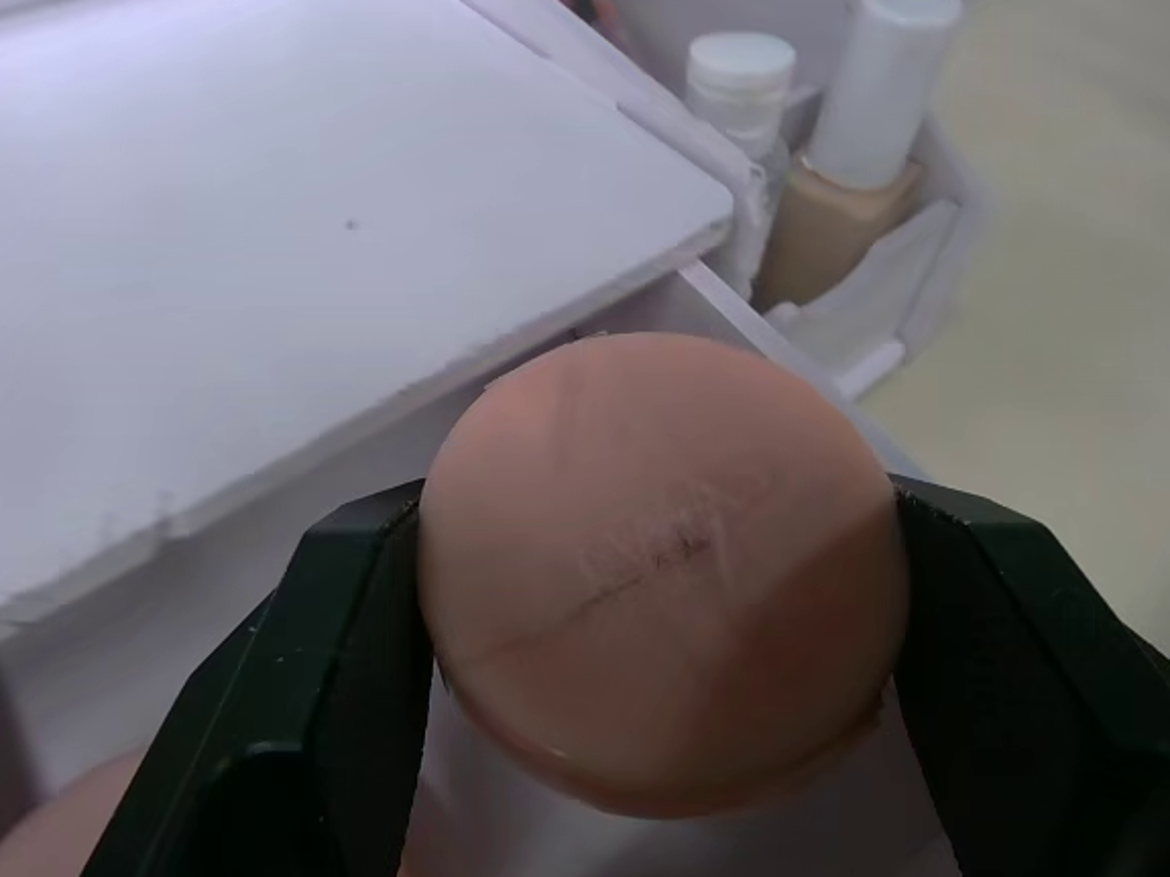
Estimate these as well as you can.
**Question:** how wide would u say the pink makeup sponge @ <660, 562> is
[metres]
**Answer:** 0.050 m

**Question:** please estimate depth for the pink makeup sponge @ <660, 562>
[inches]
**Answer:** 3.2 in

